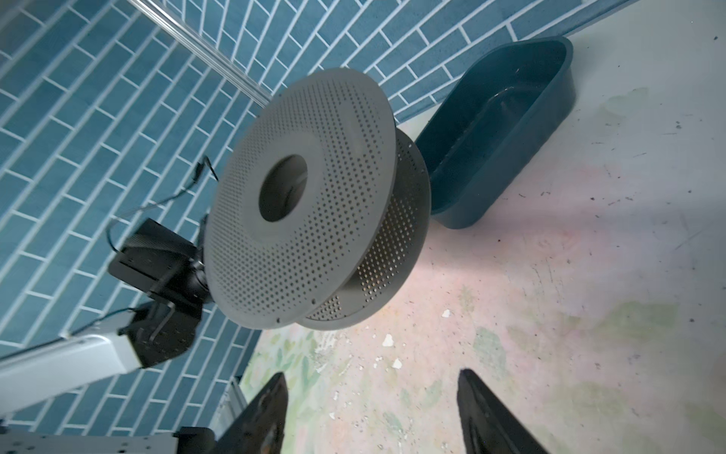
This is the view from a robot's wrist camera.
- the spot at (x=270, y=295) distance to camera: 17.3 cm
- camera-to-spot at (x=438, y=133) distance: 42.4 cm
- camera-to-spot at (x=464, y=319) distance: 30.3 cm
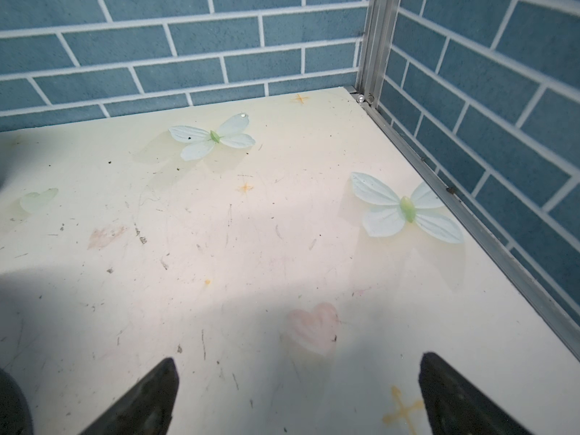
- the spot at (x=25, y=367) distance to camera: 15.4 cm
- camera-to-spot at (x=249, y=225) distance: 22.3 cm
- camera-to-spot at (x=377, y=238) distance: 21.0 cm
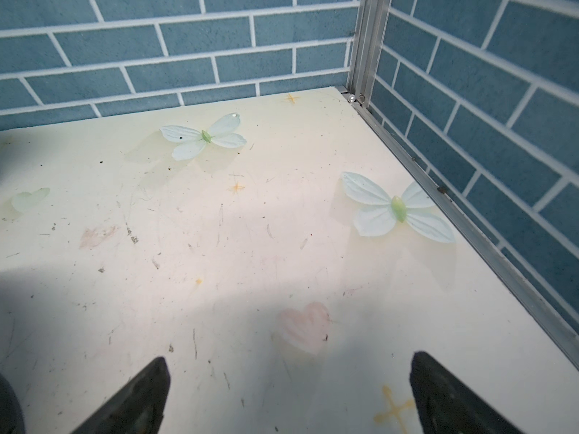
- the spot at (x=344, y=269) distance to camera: 19.3 cm
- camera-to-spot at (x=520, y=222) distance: 23.5 cm
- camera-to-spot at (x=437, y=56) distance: 29.6 cm
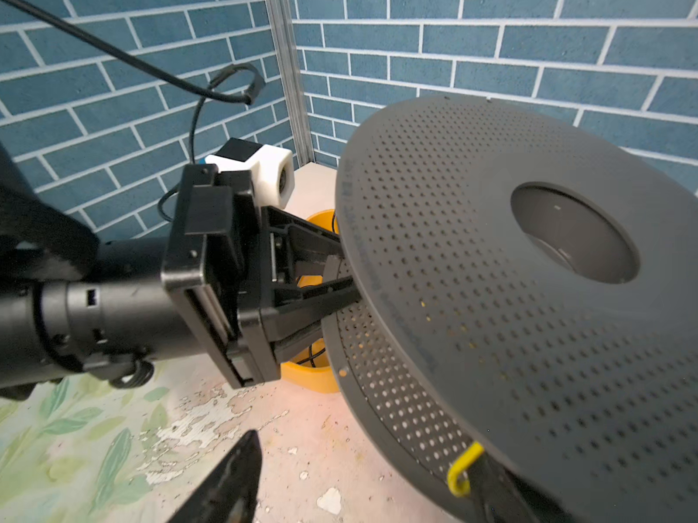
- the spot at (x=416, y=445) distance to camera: 11.8 cm
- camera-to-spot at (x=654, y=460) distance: 6.4 cm
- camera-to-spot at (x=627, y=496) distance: 5.9 cm
